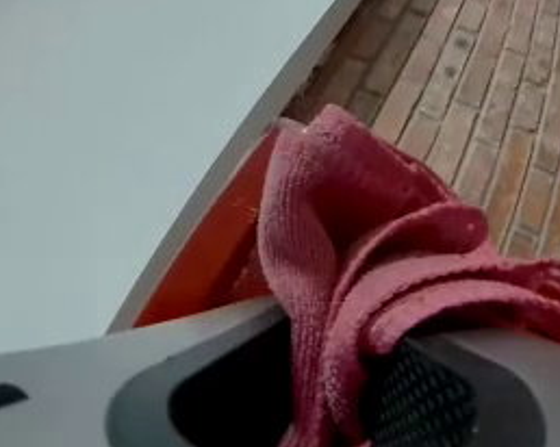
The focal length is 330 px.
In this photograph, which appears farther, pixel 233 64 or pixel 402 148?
pixel 402 148

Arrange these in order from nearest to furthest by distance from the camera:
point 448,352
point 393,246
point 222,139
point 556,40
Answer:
1. point 448,352
2. point 393,246
3. point 222,139
4. point 556,40

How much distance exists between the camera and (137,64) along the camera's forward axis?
47.0 cm

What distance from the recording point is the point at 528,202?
46.1 cm

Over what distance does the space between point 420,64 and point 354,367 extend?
0.61 meters

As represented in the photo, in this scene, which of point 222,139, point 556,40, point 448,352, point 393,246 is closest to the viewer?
point 448,352

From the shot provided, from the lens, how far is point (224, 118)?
430mm

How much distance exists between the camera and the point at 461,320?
0.277 ft

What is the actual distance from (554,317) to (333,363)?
0.214 ft

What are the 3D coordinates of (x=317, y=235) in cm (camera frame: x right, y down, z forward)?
(1.1, 0.4, 9.8)

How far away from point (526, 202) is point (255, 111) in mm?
469

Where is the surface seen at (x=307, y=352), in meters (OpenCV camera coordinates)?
(0.007, 0.037, 0.096)

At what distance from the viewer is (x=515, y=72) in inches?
19.43

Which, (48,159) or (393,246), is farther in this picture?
(48,159)

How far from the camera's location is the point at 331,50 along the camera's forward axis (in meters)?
0.56

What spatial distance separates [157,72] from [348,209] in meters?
0.47

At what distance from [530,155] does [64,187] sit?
2.496 ft

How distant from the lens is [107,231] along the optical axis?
429 millimetres

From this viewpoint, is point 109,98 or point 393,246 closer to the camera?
point 393,246

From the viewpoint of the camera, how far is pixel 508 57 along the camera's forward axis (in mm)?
501

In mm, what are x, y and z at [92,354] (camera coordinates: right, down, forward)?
(-41, 30, 70)

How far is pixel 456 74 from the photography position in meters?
0.52

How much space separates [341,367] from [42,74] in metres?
0.68
